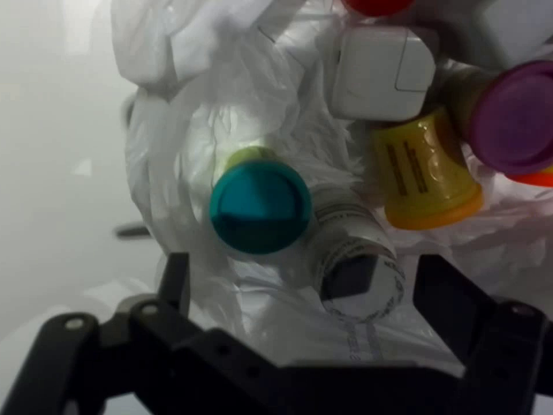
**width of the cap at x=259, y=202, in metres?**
~0.050 m

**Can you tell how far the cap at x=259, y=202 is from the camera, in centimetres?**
~21.2 cm

